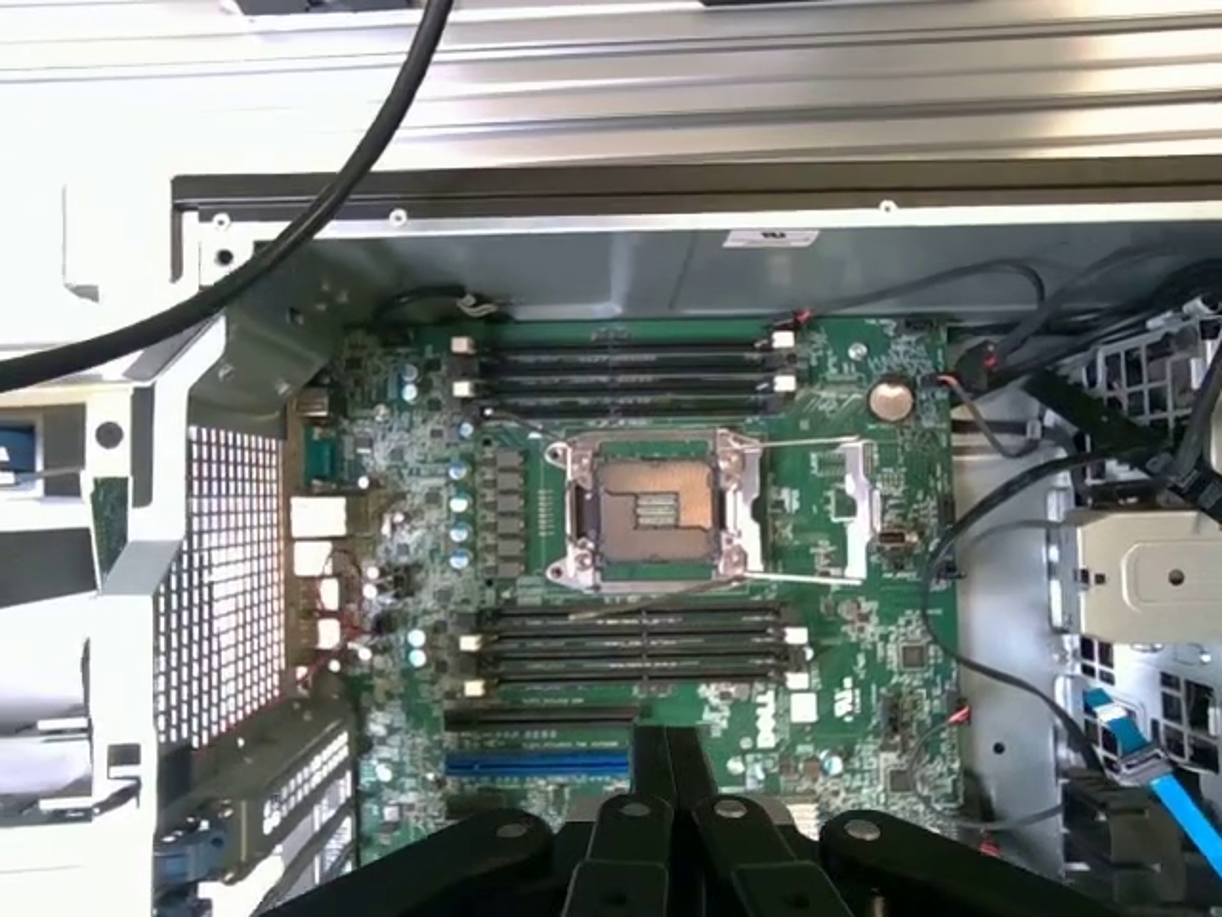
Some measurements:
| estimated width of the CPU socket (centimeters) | 8.6 |
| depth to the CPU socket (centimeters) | 35.6 |
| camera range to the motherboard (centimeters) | 35.5 |
